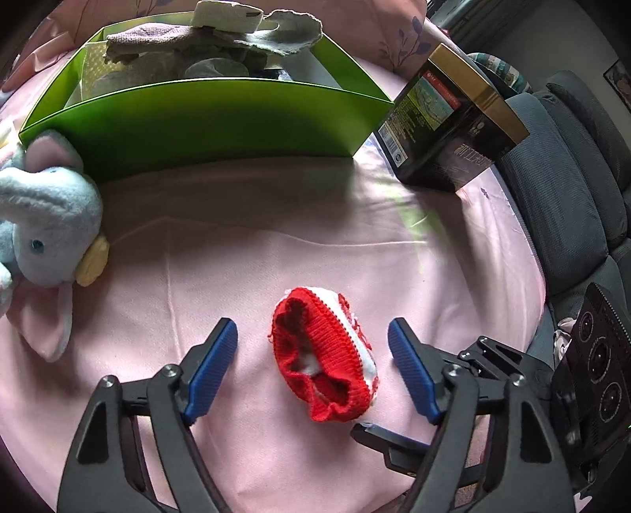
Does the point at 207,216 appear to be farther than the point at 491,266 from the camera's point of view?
No

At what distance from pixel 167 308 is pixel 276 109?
13.7 centimetres

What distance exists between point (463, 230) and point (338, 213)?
0.18 meters

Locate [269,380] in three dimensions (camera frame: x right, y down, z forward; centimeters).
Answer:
(-2.5, 6.6, 11.7)

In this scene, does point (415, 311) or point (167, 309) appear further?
point (415, 311)

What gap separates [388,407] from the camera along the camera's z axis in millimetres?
134

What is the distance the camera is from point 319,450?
0.11 m

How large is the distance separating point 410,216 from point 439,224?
1.78 inches

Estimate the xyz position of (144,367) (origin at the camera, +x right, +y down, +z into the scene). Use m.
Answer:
(-0.088, 0.056, 0.091)

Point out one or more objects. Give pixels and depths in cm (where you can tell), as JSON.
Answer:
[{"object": "pink bedsheet", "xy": [245, 276], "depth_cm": 13.6}, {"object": "pale blue plush elephant", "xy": [51, 229]}, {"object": "green box", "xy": [221, 118], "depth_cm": 12.4}]

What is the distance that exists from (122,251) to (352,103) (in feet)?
0.60

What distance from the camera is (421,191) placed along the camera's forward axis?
0.816 ft

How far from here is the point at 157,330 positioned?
0.337ft

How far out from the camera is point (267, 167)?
0.572 ft

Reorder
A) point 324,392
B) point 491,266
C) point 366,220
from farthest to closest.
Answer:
point 491,266 > point 366,220 > point 324,392

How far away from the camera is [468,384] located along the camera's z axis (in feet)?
0.20

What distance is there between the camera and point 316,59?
221 mm

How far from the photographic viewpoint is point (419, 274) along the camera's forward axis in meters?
0.19
